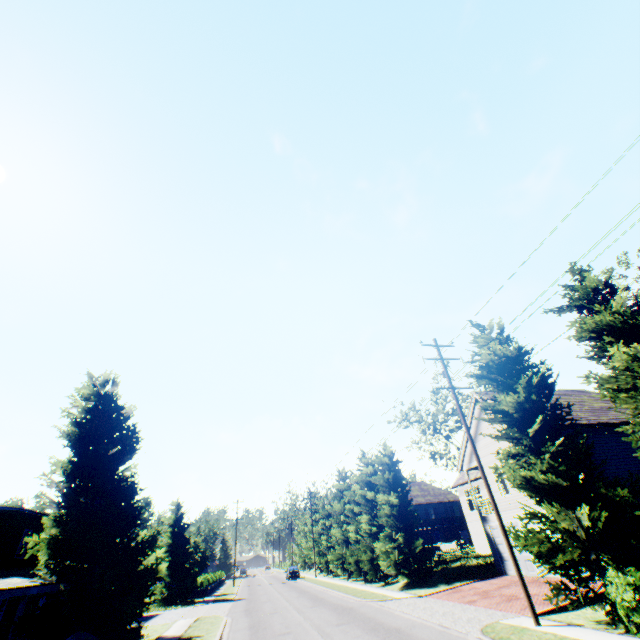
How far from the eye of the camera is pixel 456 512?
6175 centimetres

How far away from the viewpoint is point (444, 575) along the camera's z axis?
23.8 m

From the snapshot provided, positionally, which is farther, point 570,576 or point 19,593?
point 19,593

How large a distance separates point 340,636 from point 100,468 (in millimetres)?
15572

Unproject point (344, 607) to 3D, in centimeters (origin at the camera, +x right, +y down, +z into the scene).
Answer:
(152, 1787, 1989)

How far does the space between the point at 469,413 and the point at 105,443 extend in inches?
1023

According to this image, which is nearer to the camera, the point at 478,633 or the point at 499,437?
the point at 478,633

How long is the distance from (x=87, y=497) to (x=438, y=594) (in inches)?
882

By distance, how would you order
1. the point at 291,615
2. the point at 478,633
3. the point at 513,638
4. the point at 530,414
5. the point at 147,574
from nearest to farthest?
the point at 513,638 → the point at 478,633 → the point at 530,414 → the point at 147,574 → the point at 291,615

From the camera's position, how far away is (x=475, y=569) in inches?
924

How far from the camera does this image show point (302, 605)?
22.8 m

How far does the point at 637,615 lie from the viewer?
905 cm

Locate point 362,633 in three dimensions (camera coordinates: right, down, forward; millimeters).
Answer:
(1764, 13011, 13281)

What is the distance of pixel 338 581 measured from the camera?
36.8 meters

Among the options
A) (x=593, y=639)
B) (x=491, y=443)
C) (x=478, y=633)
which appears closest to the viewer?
(x=593, y=639)

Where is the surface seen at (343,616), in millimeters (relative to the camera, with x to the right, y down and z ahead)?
(1262, 15925, 17188)

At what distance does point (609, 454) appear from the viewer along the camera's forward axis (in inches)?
703

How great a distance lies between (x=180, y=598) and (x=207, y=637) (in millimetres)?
27367

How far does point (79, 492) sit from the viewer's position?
18.7 metres

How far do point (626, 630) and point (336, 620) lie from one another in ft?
40.6

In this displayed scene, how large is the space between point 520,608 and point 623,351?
12.3m

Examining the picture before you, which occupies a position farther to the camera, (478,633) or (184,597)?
(184,597)

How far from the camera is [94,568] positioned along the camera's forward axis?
1742 centimetres
